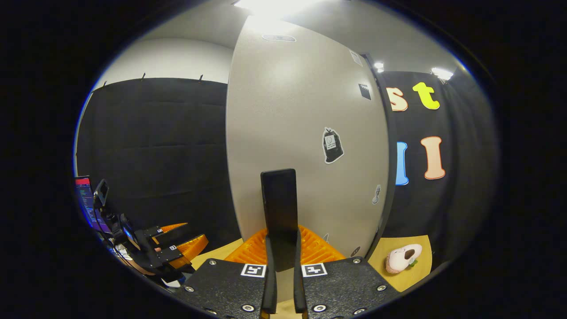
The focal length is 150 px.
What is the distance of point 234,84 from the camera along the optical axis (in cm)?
12.3

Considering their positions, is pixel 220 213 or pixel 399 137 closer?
pixel 399 137

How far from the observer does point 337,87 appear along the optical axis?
18.5cm

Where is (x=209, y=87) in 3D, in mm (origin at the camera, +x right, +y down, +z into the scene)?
(-667, -759, 959)

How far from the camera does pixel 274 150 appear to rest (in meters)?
0.148

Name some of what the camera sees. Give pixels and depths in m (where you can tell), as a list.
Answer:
- small plush toy (402, 258)
- black door handle (279, 208): 0.120 m

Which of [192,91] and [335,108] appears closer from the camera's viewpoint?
[335,108]

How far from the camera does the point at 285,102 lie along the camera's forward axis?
0.152m

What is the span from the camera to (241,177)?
12.8cm

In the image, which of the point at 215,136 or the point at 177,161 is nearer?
the point at 177,161

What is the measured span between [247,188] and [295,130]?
8.9cm

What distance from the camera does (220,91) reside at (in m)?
1.043

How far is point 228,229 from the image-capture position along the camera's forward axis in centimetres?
99.7

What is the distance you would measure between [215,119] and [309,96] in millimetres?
1100

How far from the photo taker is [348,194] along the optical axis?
0.207 meters

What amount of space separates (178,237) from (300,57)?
1247 mm

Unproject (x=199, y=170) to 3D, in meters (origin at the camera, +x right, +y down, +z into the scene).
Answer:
(-0.627, 0.063, 0.907)

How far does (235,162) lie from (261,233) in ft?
0.276
